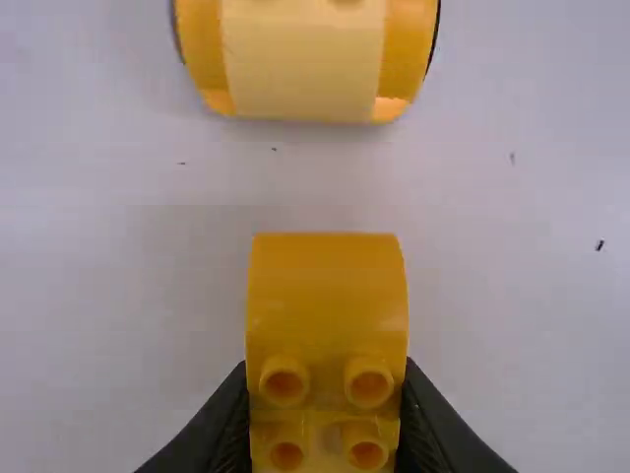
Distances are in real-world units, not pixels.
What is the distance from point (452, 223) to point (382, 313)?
0.05 m

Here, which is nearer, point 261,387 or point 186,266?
point 261,387

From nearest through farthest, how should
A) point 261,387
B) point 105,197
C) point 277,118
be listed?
point 261,387
point 277,118
point 105,197

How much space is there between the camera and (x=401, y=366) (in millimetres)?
79

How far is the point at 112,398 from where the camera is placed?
131 mm

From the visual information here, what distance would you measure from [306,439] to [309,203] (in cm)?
6.6

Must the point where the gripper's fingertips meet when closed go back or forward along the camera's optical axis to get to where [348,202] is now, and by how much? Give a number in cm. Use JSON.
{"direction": "forward", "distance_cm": 2.5}

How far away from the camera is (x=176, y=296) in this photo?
0.12 m

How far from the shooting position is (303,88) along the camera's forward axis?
85 millimetres

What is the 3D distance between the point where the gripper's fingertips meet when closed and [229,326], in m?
0.04

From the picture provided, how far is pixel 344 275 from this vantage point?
8.2 cm

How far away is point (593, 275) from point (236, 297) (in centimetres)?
11.6

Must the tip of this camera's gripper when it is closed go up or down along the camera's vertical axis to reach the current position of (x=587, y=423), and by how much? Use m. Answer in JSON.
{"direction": "down", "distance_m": 0.029}

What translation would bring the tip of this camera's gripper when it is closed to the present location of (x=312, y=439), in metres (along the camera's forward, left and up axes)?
(-0.014, 0.003, -0.008)

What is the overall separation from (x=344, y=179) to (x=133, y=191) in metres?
0.07

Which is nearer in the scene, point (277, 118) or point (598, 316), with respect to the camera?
point (277, 118)

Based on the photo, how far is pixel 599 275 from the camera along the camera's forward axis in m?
0.12

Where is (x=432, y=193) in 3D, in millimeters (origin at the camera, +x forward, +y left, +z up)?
(119, -34, 14)

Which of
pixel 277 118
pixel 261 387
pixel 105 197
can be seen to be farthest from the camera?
pixel 105 197

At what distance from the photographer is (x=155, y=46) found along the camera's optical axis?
111 millimetres

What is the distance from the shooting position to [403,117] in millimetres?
115

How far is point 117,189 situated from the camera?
11.9 centimetres

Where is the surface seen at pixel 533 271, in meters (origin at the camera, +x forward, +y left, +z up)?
(0.123, -0.068, -0.010)

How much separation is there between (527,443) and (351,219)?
10.1cm

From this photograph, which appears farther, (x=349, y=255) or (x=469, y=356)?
(x=469, y=356)

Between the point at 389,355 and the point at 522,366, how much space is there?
7.6 cm

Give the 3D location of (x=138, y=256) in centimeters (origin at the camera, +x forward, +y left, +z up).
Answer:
(12.2, 5.9, -0.5)
